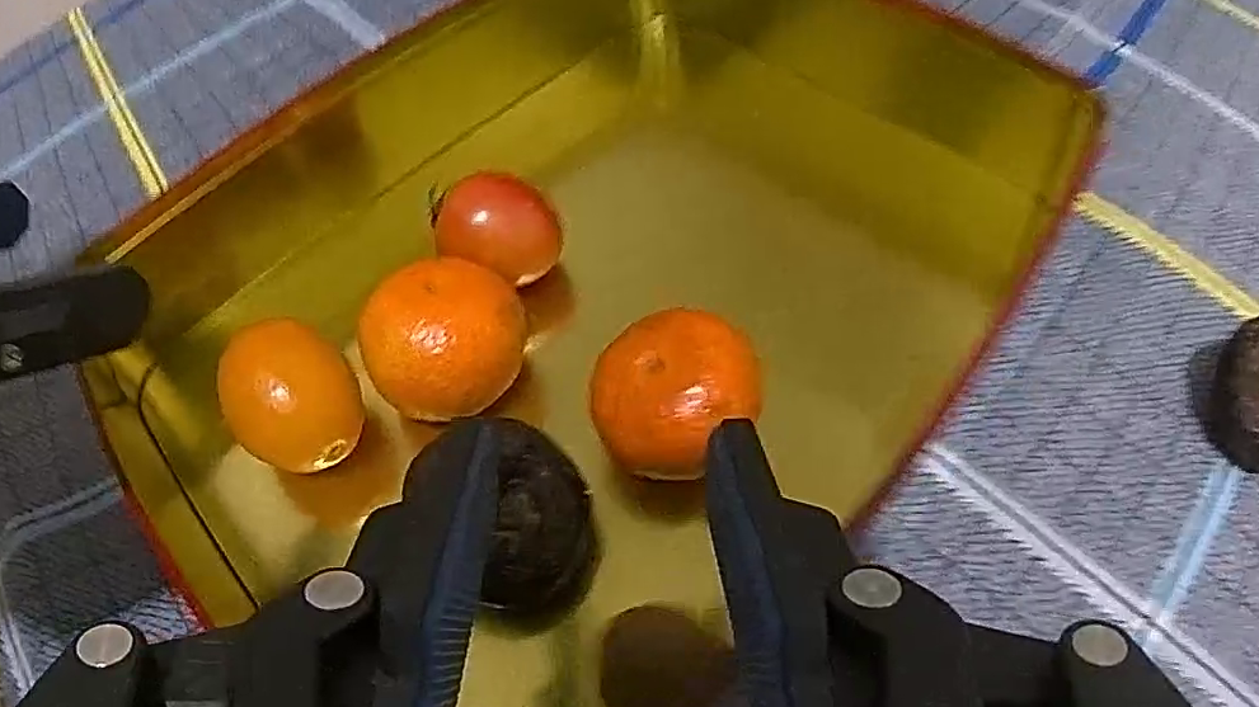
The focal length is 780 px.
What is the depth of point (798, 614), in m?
0.07
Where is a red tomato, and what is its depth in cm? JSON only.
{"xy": [493, 222], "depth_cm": 19.7}
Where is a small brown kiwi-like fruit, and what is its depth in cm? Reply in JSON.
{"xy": [543, 538], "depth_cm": 14.6}
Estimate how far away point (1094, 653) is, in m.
0.06
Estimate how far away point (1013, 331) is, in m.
0.19
